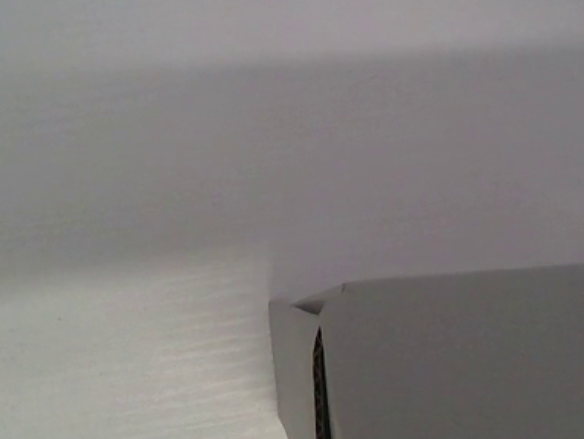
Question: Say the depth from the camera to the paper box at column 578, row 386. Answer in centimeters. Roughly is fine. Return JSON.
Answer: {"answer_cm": 8}

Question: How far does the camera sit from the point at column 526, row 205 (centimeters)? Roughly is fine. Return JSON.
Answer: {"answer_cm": 21}

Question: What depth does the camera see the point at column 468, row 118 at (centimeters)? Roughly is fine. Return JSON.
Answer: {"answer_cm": 21}

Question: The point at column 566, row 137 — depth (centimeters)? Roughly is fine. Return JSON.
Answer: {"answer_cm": 21}

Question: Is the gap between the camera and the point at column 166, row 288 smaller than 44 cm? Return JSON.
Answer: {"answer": true}

